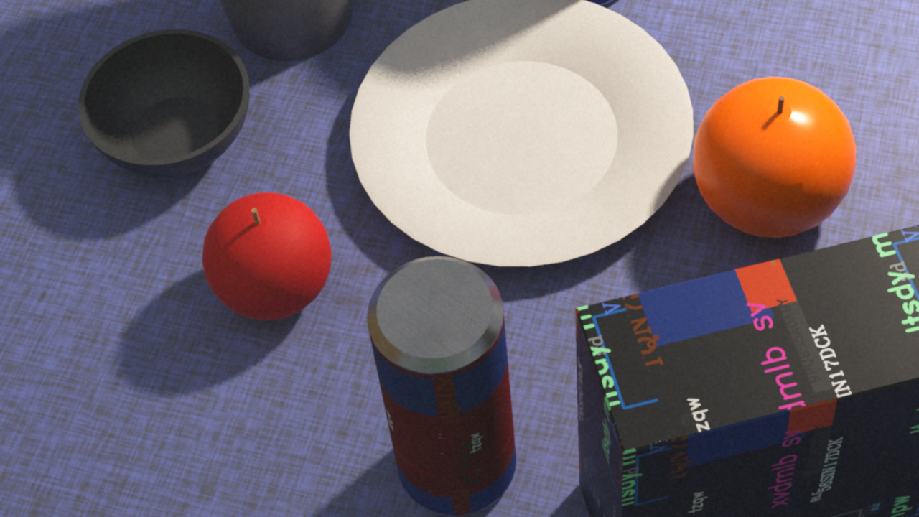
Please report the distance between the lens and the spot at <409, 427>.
The distance from the camera to the spot at <409, 427> is 0.74 meters.

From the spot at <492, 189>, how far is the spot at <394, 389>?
The 3D distance between the spot at <492, 189> and the spot at <394, 389> comes to 0.20 meters.

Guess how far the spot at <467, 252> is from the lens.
The spot at <467, 252> appears at a camera distance of 0.86 meters.

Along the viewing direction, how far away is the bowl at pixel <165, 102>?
The estimated depth of the bowl at pixel <165, 102> from the camera is 0.94 meters.

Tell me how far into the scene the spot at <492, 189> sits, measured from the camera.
In camera coordinates, the spot at <492, 189> has a depth of 0.89 meters.

